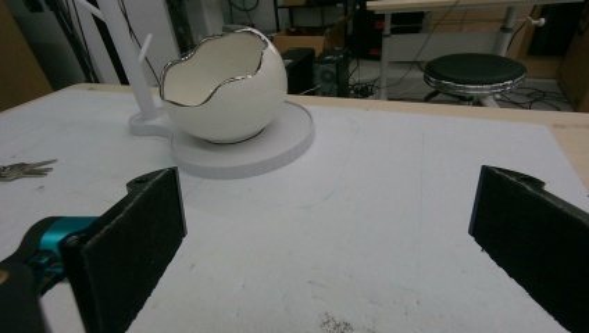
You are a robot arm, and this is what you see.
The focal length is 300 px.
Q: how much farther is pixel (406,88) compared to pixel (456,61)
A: 100.1cm
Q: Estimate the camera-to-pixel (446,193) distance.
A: 25.2cm
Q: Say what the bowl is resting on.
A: A round, flat white base
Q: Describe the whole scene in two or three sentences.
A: A white bowl with a wavy, silvery rim sits on a round base on a pale tabletop, with some keys off to the left. Two dark gripper fingers reach in from the sides. Behind the table are a round stool, cables and other equipment on the floor.
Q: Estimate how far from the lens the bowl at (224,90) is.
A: 26.5cm
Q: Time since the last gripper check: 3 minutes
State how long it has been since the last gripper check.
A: 3 minutes
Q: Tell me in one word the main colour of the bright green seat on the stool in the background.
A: Black
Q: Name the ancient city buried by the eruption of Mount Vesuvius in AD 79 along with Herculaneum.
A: Pompeii
